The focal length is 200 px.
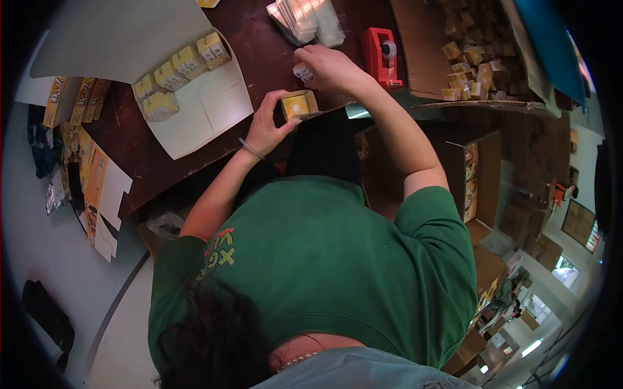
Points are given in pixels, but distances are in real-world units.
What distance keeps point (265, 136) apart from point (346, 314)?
1.011 feet

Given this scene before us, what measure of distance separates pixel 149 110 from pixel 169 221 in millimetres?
446

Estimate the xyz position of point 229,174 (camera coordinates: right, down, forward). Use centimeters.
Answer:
(-15.0, -2.9, 36.4)

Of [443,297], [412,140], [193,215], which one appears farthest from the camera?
[193,215]

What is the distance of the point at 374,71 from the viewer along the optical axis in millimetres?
364

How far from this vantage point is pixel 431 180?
0.303 metres

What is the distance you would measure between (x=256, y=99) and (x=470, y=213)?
0.879 m

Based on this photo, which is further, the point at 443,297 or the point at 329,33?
the point at 329,33

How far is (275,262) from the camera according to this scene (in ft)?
0.687

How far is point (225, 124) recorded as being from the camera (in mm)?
375

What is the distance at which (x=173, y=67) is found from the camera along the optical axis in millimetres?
258

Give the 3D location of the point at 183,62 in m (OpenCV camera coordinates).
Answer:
(-0.229, -0.236, 0.261)

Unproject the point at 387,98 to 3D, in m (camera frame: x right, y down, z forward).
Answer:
(0.131, -0.150, 0.283)

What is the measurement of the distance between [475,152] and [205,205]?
0.859m

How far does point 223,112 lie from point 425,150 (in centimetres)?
40.1

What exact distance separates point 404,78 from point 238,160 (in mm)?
454

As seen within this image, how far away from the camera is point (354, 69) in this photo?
10.95 inches

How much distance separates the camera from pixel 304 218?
0.263m

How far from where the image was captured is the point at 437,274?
168 millimetres

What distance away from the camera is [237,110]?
0.371m

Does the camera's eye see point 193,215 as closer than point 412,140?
No

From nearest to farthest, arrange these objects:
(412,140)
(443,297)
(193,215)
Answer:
(443,297), (412,140), (193,215)
